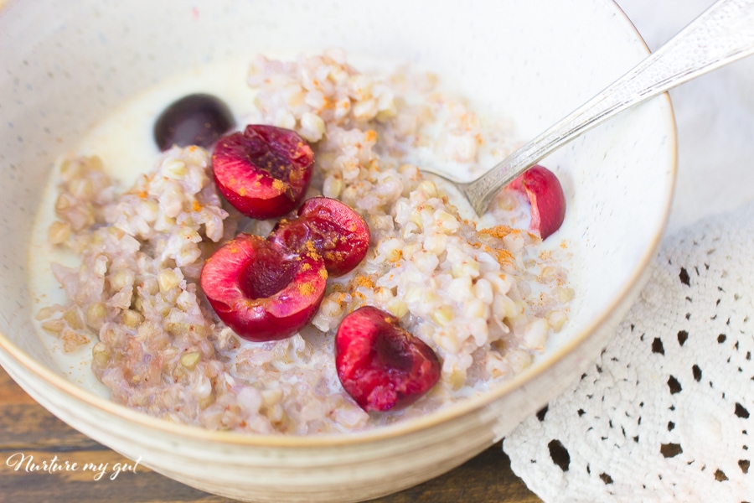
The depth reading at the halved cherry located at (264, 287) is 20 cm.
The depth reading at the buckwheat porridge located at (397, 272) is 20 cm.
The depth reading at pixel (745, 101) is 25 cm.
